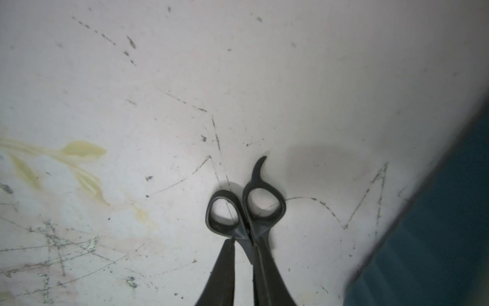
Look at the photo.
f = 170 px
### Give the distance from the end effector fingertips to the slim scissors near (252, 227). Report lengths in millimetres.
About 23 mm

